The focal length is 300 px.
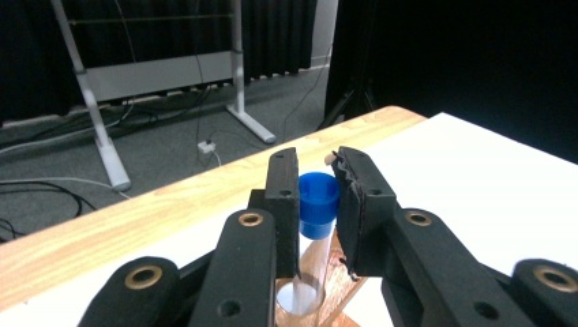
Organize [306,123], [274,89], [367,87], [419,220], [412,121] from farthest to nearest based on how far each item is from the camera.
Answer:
[274,89] > [306,123] > [367,87] > [412,121] > [419,220]

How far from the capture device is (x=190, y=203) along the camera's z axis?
0.331 meters

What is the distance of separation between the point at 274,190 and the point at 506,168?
0.435 meters

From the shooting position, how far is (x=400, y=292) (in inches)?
2.74

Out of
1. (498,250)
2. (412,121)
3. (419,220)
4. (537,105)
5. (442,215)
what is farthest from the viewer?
(537,105)

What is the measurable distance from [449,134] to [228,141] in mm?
1254

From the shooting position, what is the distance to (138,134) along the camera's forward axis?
159.4 centimetres

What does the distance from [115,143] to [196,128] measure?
41.7cm

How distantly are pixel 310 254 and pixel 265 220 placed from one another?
0.033 meters

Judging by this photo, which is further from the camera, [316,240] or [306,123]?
[306,123]

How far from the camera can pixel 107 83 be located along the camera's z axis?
4.449ft

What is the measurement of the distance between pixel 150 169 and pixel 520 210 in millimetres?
1343

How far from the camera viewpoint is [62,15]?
109.3 centimetres

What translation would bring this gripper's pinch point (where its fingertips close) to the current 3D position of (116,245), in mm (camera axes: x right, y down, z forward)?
(-173, 72, 165)

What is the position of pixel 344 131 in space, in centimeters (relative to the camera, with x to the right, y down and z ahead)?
(9.4, -5.3, 49.2)

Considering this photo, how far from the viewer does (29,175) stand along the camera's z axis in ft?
4.162

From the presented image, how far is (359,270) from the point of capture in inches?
3.10

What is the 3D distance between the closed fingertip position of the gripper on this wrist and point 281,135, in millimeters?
1543

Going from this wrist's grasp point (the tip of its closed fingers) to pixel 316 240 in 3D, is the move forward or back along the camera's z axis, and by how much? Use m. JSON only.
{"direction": "back", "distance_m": 0.020}

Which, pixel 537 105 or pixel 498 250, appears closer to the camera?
pixel 498 250

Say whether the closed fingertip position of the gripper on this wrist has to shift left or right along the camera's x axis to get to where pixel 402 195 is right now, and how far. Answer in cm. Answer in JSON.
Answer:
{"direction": "right", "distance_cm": 12.0}

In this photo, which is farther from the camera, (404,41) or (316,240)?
(404,41)

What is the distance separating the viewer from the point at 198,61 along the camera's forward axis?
1.544 metres

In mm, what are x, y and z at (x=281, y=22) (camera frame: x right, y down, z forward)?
(-46, -1036, 2164)

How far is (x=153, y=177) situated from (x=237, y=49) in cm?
79.0

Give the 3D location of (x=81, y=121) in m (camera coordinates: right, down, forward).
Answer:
(-1.169, -0.235, 1.658)

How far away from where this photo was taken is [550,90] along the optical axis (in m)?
0.766
